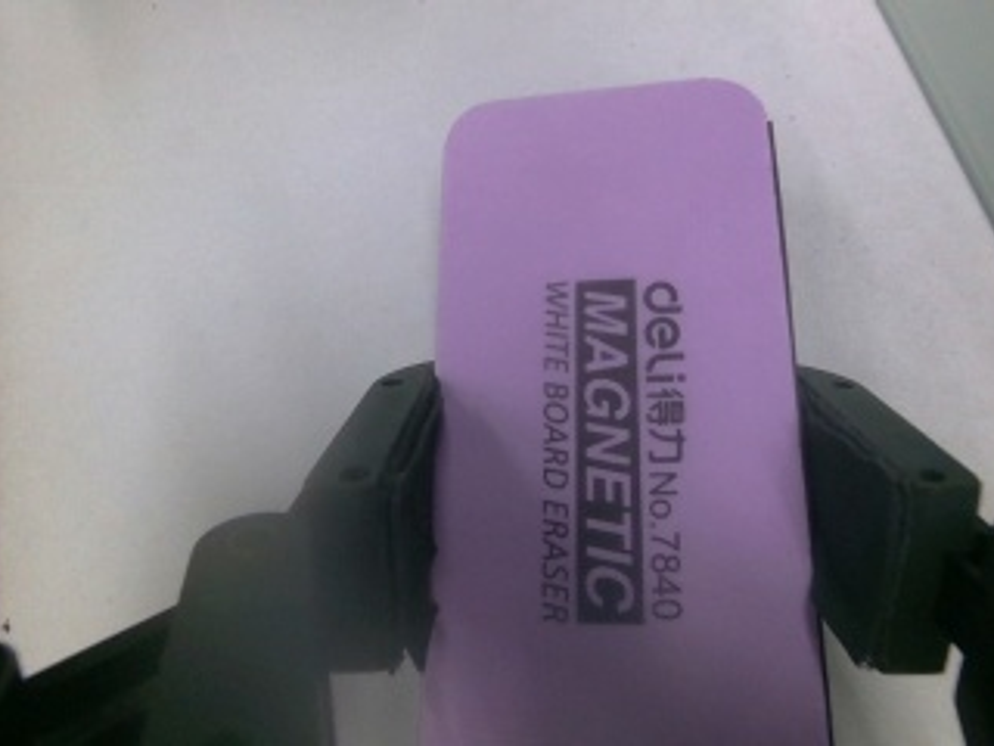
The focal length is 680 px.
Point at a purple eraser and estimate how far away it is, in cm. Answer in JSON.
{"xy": [625, 635], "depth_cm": 7.3}
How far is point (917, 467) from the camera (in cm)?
6.7
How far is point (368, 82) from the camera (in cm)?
14.6
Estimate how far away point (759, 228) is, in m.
0.08
